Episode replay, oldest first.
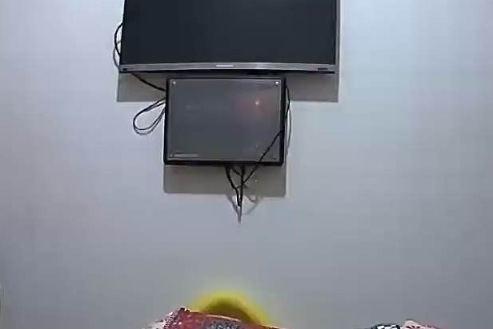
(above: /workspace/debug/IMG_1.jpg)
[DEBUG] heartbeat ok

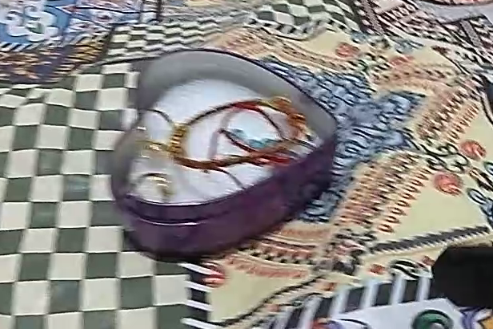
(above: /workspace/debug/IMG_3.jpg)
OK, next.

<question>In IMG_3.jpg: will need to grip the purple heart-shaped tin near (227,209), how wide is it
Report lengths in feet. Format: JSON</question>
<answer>{"answer_ft": 0.3}</answer>
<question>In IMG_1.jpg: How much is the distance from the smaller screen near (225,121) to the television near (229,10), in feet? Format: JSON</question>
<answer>{"answer_ft": 1.2}</answer>
